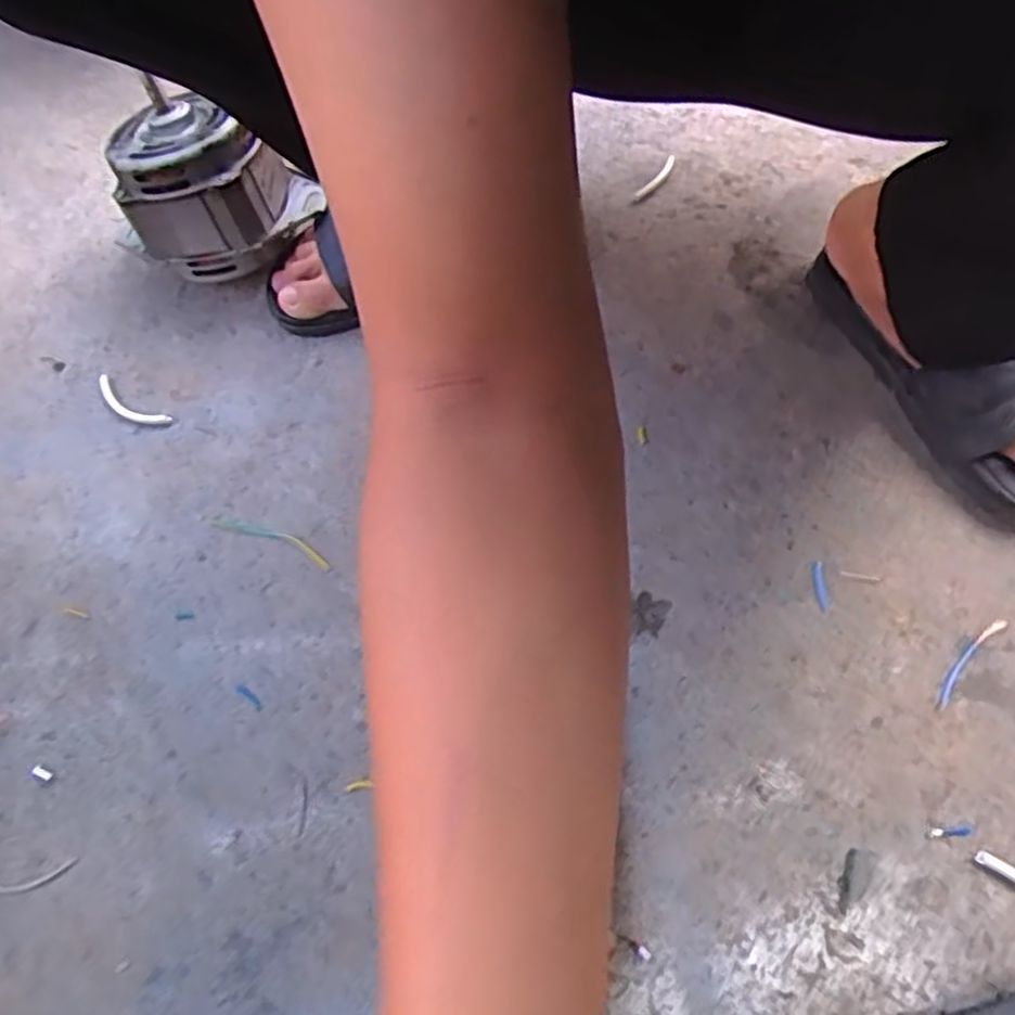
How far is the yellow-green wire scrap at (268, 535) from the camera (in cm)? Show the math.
Opposite edges: (212, 519), (331, 568)
Actual size ≈ 9.0 cm
Size in pixels = √((331 − 212)² + (568 − 519)²) = 129 px
Focal length ≈ 770 px
Distance = focal length × actual size ÷ size in pixels = 770 × 9.0 ÷ 129 = 53.7 cm
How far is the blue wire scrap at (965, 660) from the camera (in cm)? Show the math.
Opposite edges: (1003, 619), (936, 707)
Actual size ≈ 6.9 cm
Size in pixels = √((1003 − 936)² + (707 − 619)²) = 111 px
Distance = focal length × actual size ÷ size in pixels = 770 × 6.9 ÷ 111 = 47.9 cm
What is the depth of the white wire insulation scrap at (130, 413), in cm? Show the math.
Opposite edges: (98, 378), (171, 425)
Actual size ≈ 6.7 cm
Size in pixels = √((171 − 98)² + (425 − 378)²) = 87 px
Distance = focal length × actual size ÷ size in pixels = 770 × 6.7 ÷ 87 = 59.3 cm
